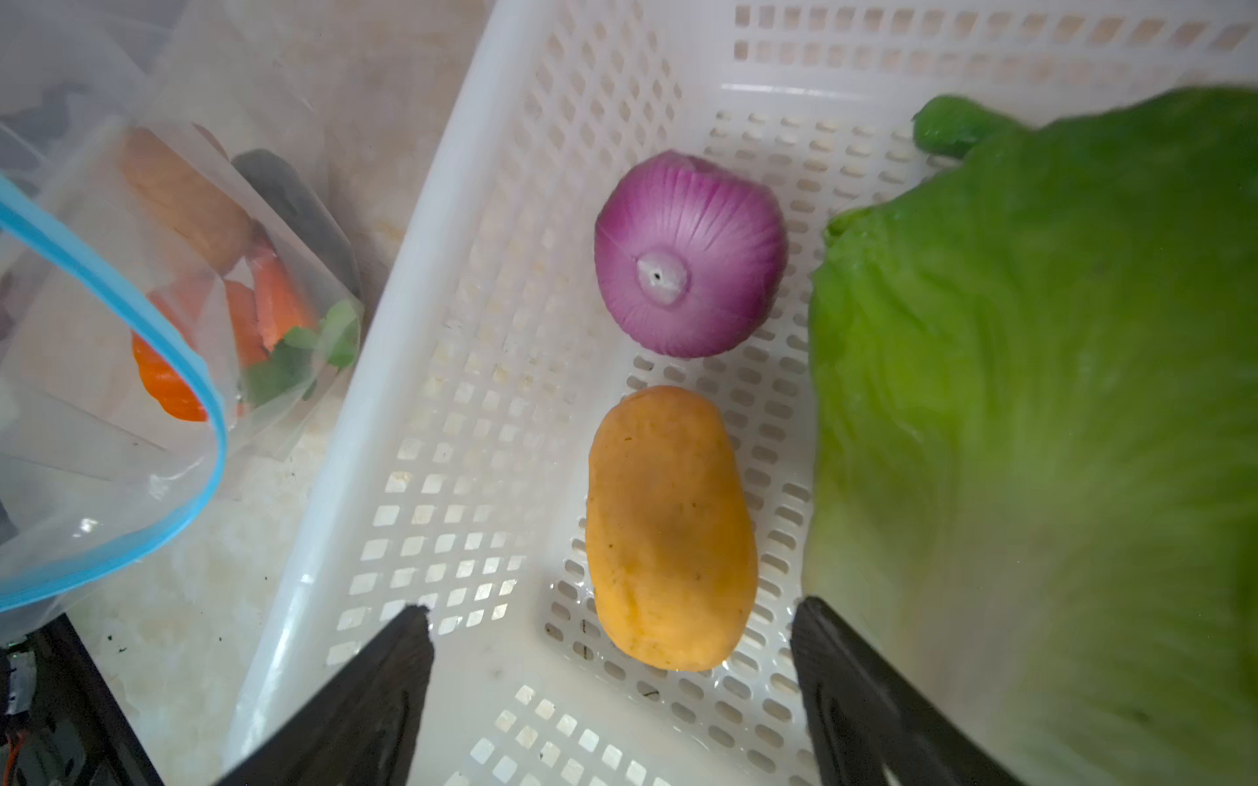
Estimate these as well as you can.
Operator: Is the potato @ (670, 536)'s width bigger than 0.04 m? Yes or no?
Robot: yes
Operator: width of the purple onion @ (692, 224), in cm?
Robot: 6.9
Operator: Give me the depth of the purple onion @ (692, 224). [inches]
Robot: 5.8
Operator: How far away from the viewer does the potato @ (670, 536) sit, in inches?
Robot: 5.4
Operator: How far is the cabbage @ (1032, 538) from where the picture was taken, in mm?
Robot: 88
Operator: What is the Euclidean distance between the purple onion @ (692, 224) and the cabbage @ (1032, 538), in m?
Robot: 0.113
